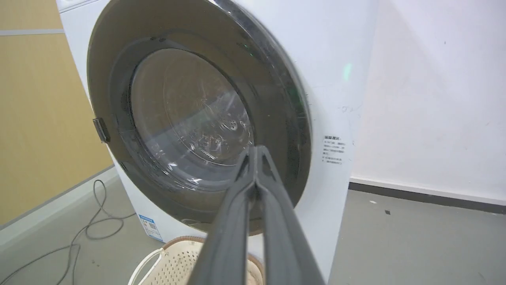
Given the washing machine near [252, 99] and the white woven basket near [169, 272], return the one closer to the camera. washing machine
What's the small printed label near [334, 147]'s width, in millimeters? 30
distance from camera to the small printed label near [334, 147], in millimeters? 290
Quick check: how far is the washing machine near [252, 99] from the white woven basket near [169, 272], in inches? 21.4
